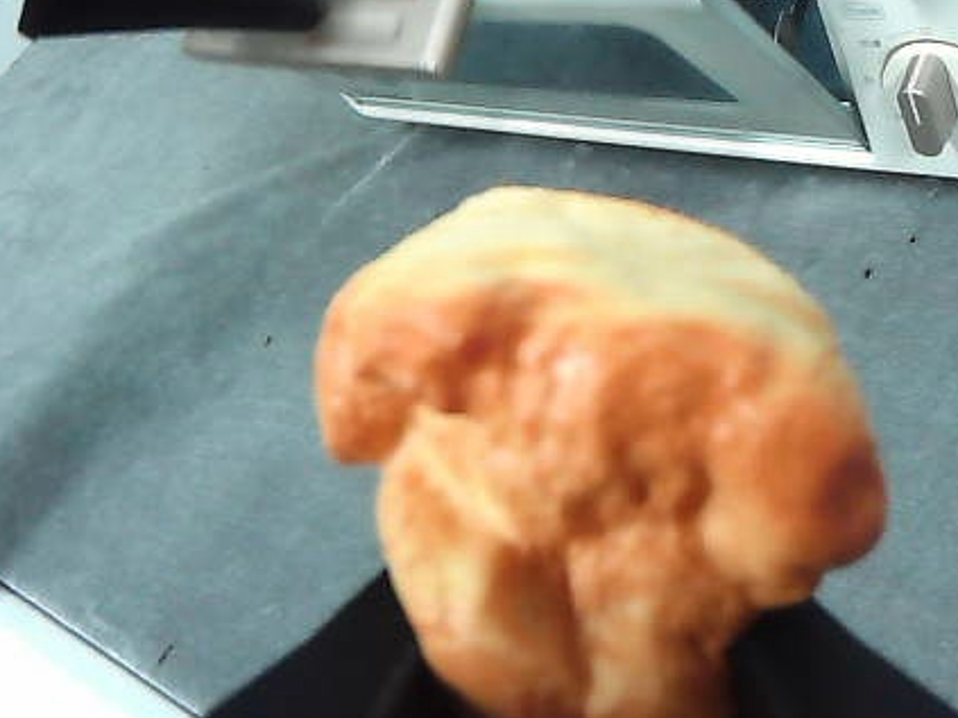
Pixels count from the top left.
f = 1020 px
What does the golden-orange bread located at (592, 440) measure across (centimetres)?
4.2 cm.
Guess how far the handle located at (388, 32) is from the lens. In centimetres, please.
36.5 cm.
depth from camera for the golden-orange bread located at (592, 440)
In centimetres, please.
7.7 cm.
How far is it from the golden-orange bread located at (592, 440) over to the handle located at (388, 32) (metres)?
0.312 m.
